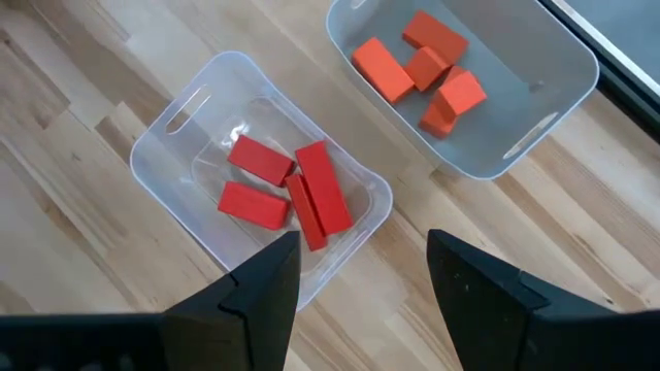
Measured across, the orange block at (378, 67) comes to 3.2 cm.
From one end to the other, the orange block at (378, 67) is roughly 6.4 cm.
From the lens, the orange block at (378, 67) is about 31.9 cm away.
